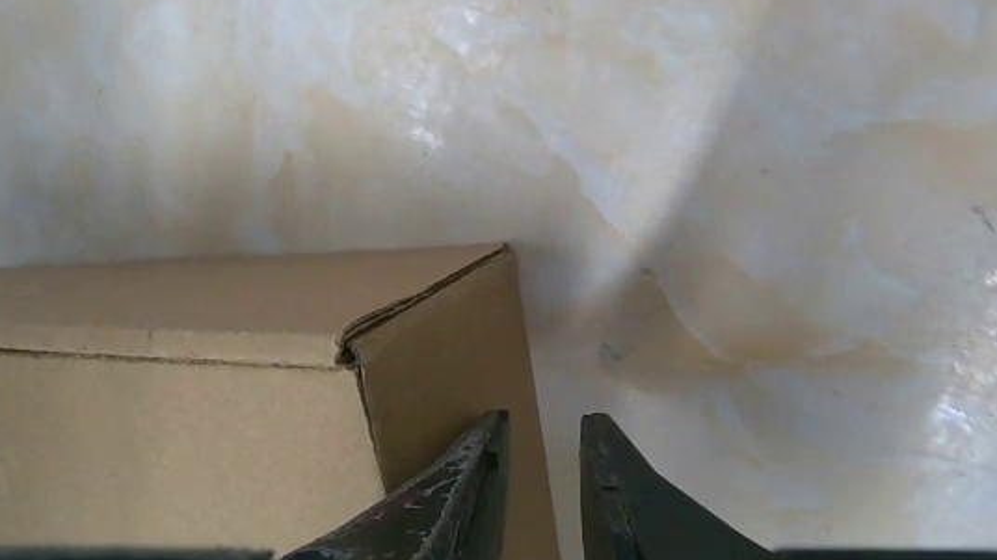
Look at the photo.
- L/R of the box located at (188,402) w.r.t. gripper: Left.
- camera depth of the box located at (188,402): 12.9 centimetres.
